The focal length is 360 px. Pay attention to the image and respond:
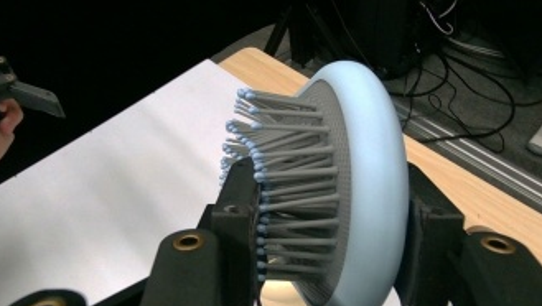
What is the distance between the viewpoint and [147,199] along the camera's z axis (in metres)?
0.507

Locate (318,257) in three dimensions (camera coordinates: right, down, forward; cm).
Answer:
(1.1, 2.5, 8.4)

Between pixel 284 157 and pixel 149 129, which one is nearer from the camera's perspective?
pixel 284 157

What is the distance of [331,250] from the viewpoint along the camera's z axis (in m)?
0.085

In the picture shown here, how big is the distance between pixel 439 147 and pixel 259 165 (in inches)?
54.49

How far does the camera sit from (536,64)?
49.48 inches

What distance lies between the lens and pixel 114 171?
0.548 meters

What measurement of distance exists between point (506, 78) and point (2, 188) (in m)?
1.757

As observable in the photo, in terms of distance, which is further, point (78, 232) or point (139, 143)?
point (139, 143)

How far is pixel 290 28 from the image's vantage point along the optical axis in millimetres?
1562

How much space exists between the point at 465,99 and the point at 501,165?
357mm

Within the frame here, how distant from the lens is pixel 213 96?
627mm

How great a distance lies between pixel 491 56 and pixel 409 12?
554 mm

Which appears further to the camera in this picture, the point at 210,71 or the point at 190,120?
the point at 210,71

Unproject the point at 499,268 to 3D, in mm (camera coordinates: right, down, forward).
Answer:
(40, 20, 60)

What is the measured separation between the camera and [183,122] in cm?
59.6

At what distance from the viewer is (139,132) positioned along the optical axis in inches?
23.42
